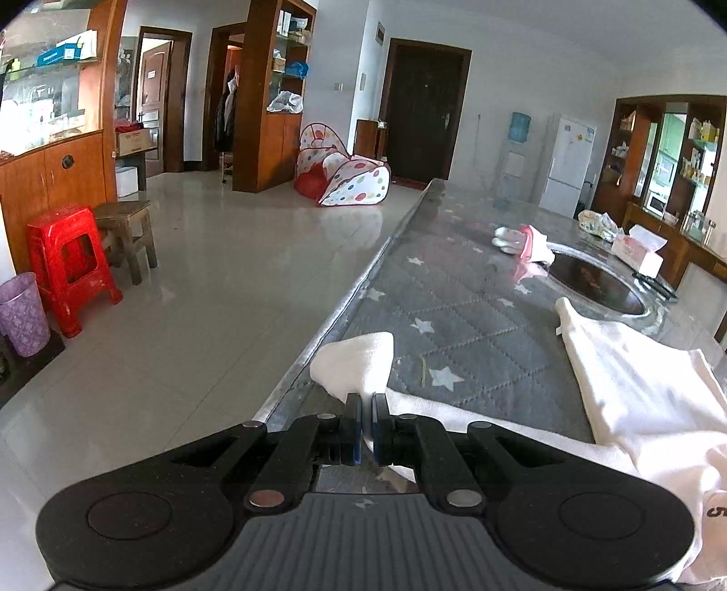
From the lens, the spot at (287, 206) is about 281 centimetres away.
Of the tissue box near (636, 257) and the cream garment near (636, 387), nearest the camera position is the cream garment.
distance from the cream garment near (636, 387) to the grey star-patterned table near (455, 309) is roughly 21 centimetres
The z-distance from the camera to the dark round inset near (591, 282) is 49 centimetres.
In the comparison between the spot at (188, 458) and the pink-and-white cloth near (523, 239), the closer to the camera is the spot at (188, 458).
